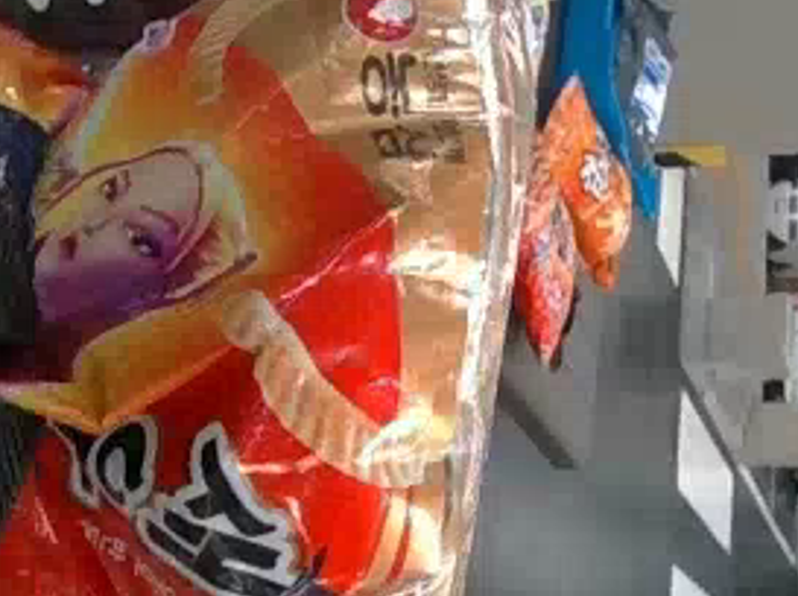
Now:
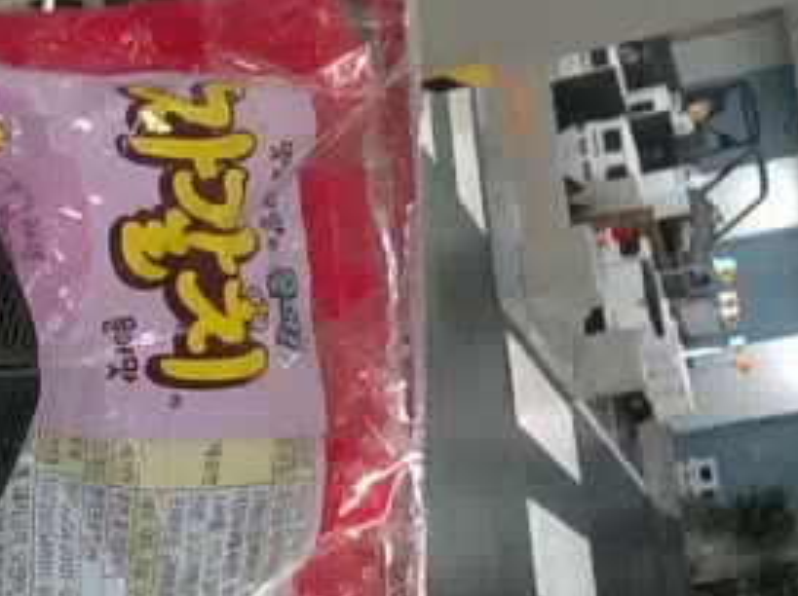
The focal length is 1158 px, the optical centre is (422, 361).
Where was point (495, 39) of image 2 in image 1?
[738, 122]
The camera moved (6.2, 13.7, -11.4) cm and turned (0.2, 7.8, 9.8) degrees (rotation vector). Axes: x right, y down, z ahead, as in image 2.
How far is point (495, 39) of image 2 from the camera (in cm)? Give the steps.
In image 1: (738, 122)
Lens distortion: small
With the camera's turn undone = (738, 122) rotated by (-0.2, -7.8, -9.8) degrees = (531, 96)
Shift in y = 96 - 39 = 57 px
Pixels from centre = 96 - 361 = -265 px
Depth = (focal length * move down - pixels from centre * move ahead) / shift = (1158 * 13.7 - (-265) * (-11.4)) / 57 = (15864.6 - 3021) / 57 = 12843.6 / 57 = 225.3 cm
